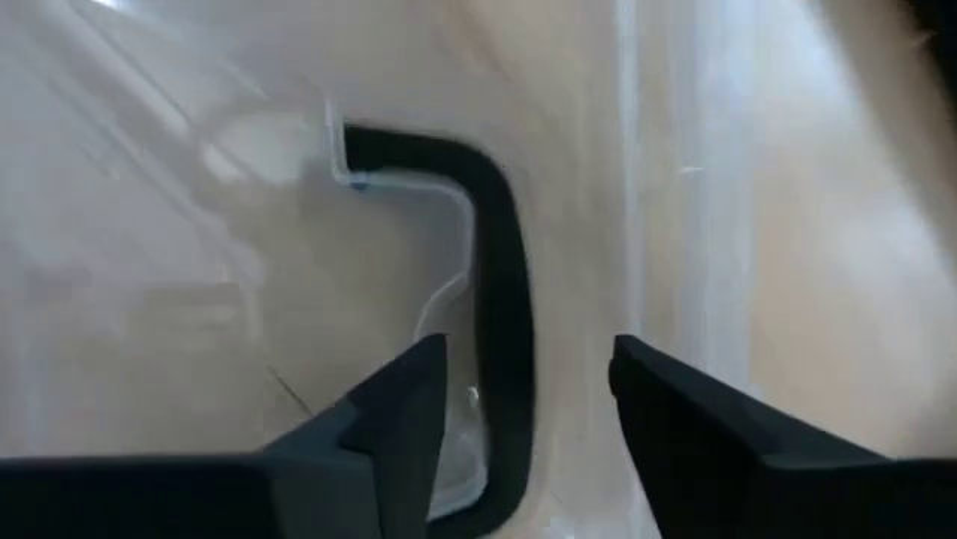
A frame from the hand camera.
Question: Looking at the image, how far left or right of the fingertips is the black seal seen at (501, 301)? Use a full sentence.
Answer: In the left-right direction, the black seal seen at (501, 301) is displaced from the claw by 0.007 m left.

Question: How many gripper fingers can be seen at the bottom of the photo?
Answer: Two fingers

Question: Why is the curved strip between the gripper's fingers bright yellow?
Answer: The curved strip isn't yellow; it is black.

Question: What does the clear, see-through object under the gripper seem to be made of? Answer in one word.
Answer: Plastic

